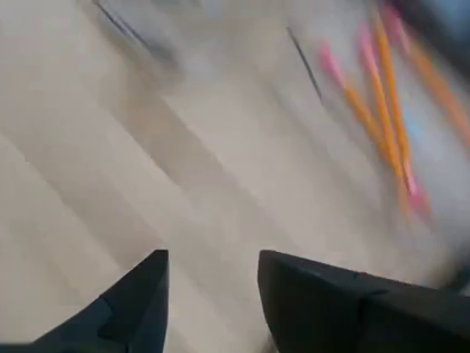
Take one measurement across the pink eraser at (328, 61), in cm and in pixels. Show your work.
Physical size: about 4.9 cm
Opposite edges: (320, 46), (341, 87)
Apparent size = sqrt((341 - 320)^2 + (87 - 46)^2) = 46 px
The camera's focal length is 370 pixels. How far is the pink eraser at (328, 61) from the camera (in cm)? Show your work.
Depth = focal length * physical size / apparent size = 370 * 4.9 / 46 = 39.4 cm
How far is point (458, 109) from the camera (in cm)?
36.0
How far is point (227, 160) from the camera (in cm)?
36.7
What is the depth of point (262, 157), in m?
0.37
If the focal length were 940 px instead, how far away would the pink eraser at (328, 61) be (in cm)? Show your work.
Depth = focal length * physical size / apparent size = 940 * 4.9 / 46 = 100.1 cm
